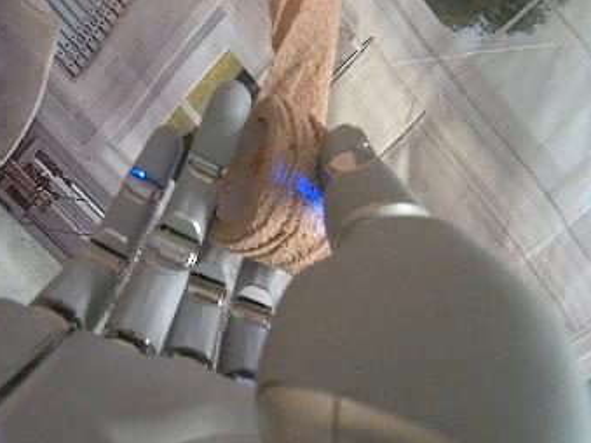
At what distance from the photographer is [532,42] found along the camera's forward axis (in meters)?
0.511

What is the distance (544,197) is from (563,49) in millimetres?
145

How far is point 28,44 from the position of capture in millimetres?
462

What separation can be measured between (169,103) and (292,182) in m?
0.449

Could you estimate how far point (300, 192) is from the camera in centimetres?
12.3

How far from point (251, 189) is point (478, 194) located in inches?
18.64

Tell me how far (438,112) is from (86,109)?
45.2cm

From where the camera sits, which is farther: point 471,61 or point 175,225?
point 471,61

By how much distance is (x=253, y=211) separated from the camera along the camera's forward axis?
0.121 m

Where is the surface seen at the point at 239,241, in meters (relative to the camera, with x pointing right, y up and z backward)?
(-0.018, -0.006, -0.123)

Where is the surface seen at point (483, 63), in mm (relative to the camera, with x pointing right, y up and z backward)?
(203, 161, -522)

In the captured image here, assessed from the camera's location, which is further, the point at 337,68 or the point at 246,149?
the point at 337,68

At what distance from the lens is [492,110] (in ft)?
1.728

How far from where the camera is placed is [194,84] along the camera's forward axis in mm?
517

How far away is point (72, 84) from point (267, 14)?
268 mm

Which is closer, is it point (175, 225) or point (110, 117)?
point (175, 225)

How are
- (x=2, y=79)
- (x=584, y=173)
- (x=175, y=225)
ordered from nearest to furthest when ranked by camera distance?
(x=175, y=225) → (x=2, y=79) → (x=584, y=173)

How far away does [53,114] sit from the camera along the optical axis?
0.483 metres

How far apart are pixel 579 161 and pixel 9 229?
81.1 cm

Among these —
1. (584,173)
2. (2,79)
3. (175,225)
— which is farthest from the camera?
(584,173)

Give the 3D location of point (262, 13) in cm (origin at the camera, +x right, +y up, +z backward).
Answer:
(-4.8, 23.8, -51.7)

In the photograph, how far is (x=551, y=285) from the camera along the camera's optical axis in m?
0.562

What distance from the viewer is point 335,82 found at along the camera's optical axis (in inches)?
20.59
